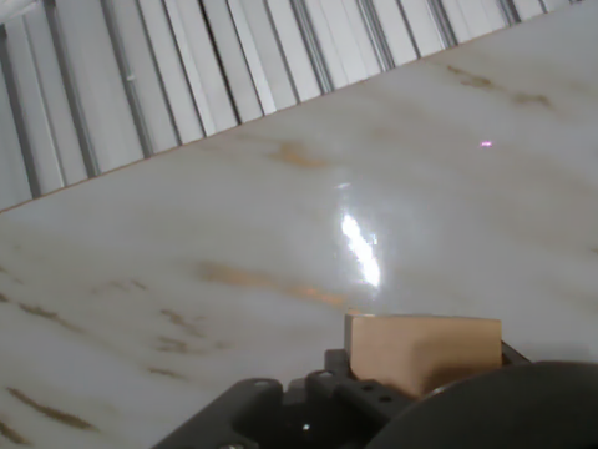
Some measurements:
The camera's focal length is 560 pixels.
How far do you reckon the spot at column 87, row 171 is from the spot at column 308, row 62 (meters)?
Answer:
0.179 m
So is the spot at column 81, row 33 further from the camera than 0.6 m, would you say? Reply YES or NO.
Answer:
NO
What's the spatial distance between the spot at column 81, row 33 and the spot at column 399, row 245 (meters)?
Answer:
0.289 m
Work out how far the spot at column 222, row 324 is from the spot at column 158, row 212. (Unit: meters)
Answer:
0.092 m
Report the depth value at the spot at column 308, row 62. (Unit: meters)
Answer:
0.404 m
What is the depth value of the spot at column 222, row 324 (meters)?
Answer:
0.383 m
